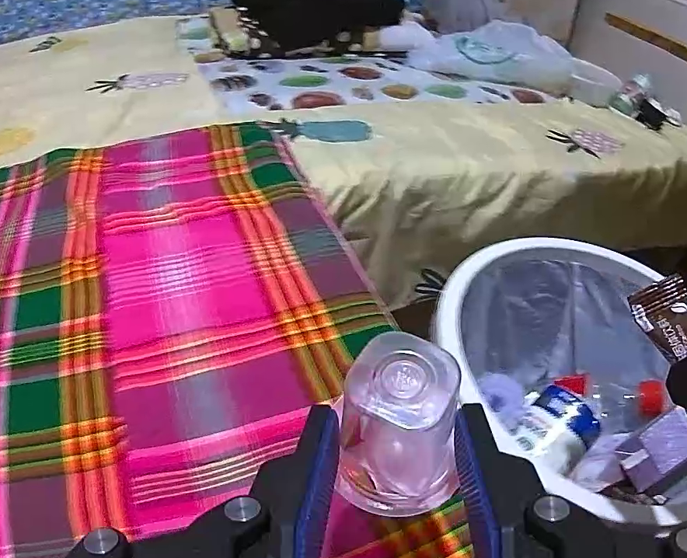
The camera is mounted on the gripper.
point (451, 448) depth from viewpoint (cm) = 12.3
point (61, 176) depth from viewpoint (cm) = 35.3
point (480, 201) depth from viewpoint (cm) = 62.5
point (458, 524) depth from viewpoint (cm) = 18.3
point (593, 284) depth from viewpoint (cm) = 35.7
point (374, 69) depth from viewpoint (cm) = 94.1
